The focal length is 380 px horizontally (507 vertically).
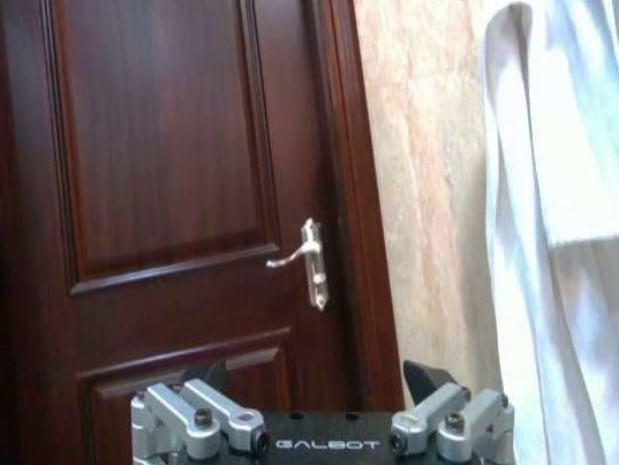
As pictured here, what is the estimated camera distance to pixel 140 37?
0.814 m

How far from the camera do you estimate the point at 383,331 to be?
2.322 ft

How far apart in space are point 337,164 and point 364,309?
22.1 cm

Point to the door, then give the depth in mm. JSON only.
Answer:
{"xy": [155, 196], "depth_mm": 795}

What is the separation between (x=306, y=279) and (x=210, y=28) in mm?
468

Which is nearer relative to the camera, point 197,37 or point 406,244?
point 406,244

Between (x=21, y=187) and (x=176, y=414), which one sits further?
(x=21, y=187)

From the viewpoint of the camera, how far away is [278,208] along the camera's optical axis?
2.690ft

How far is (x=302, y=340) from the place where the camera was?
0.806 m

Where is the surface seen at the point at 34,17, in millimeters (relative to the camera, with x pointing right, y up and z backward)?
(-592, 345, -790)

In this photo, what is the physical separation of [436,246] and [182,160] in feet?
1.790

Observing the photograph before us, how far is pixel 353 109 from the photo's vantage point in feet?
2.401

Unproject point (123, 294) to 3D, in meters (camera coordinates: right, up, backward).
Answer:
(-0.392, -0.098, -0.775)

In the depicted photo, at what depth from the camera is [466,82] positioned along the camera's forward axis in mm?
775

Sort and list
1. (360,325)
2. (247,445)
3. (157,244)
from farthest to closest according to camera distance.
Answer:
(157,244) > (360,325) > (247,445)

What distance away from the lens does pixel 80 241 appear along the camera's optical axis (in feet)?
2.530

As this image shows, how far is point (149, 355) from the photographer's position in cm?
77.3

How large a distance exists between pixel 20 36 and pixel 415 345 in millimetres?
953
